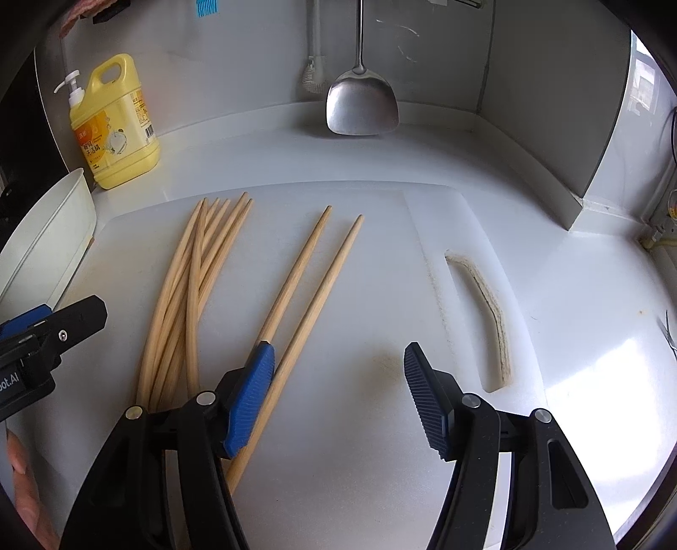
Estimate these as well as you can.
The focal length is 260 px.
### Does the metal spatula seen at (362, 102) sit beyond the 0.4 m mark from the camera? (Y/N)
N

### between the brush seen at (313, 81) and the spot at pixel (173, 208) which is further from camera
I'd go with the brush seen at (313, 81).

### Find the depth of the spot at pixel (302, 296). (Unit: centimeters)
14.8 cm, roughly.

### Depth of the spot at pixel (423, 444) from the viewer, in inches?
Roughly 4.0 in.

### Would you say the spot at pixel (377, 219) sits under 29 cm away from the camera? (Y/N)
Y

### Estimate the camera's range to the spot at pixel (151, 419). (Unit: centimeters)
About 6.3 cm from the camera.

